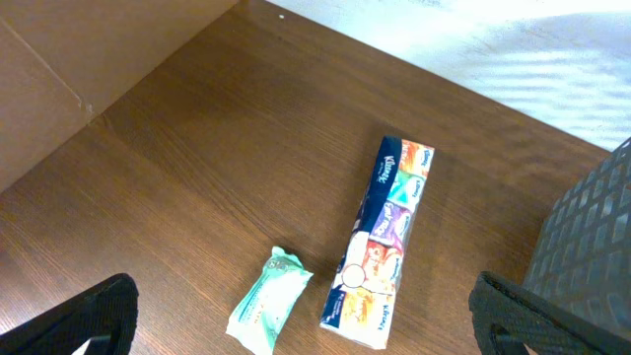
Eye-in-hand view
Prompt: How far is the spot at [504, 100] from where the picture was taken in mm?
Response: 547 mm.

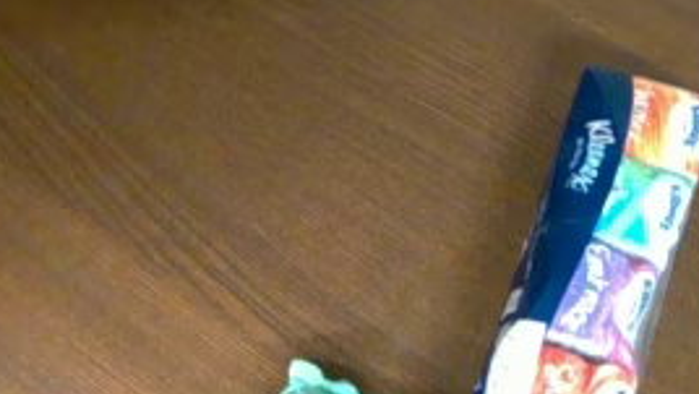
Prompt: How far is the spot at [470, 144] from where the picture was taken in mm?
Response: 497 mm.

